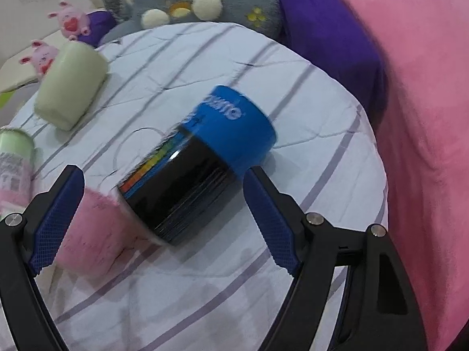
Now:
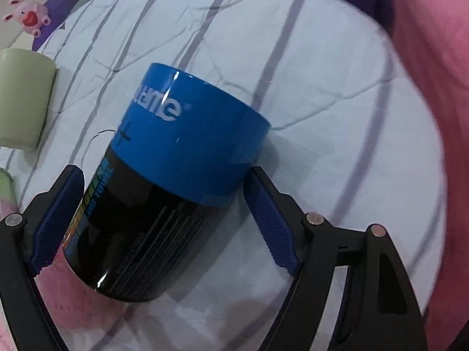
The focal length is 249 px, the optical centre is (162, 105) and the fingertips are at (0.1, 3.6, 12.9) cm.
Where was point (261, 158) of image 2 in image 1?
[264, 163]
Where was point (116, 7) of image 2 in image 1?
[174, 43]
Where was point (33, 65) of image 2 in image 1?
[94, 63]
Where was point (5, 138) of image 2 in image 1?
[55, 110]
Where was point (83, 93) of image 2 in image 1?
[131, 98]
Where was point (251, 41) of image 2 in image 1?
[269, 92]
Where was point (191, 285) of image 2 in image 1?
[195, 251]
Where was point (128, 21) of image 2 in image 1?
[183, 55]
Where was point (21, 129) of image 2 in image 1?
[69, 108]
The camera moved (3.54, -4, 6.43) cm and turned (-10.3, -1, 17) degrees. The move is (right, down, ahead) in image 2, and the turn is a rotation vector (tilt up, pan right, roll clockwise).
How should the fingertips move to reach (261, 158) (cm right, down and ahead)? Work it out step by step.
Match in image 1: (264, 163)
Lens distortion: significant, but it mostly cancels in the depth
With the camera's turn undone = (264, 163) rotated by (10.3, 1, -17) degrees = (273, 86)
Disparity in y = 86 - 158 = -72 px
Pixels from centre = 86 - 105 = -19 px
Depth = (focal length × move down - pixels from centre × move ahead) / disparity = (249 × (-4) - (-19) × 6.43) / (-72) = (-996 - (-122.17)) / (-72) = -873.83 / (-72) = 12.1 cm
Right of the camera ≈ 5.2 cm
Down from the camera ≈ 2.8 cm
From the fingertips = (right, down, depth) - fingertips = (5.2, 2.8, 12.1) - (0.1, 3.6, 12.9) = (5.1, -0.8, -0.8) cm
Between the fingers? no
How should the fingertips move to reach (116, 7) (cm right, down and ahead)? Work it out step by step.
Match in image 1: (174, 43)
Lens distortion: too large to triangulate
Depth ≈ 24.8 cm
Right of the camera ≈ -4.9 cm
Down from the camera ≈ -10.4 cm
From the fingertips = (right, down, depth) - fingertips = (-4.9, -10.4, 24.8) - (0.1, 3.6, 12.9) = (-5.0, -14.0, 11.9) cm
Between the fingers? no
